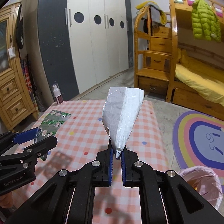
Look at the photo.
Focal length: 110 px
[request] What's the z-distance of the point at (171, 96) from the camera, in inches? A rough figure will do.
[reply] 44 inches
[request] In this picture, how far from the camera is the silver wrapper at (122, 117), in inches? A rough figure will do.
[reply] 4 inches
[request] Give the depth of the point at (178, 61) relative to the camera. (in inches) A rough figure will do.
[reply] 56 inches
[request] closest to cam between the point at (166, 60) and the point at (185, 172)?
[reply] The point at (185, 172)
[request] From where this photo was taken, how far away is the point at (93, 117), in inches? A rough figure will do.
[reply] 14 inches
[request] distance camera the point at (184, 110)
(in inches) A rough figure will do.
[reply] 39 inches
[request] For this image, determine the depth of the point at (107, 27). (in inches) A rough figure will do.
[reply] 52 inches
[request] Roughly how far is the point at (166, 60) from the point at (184, 110) in the actual scene, in inches? A rough figure will do.
[reply] 28 inches
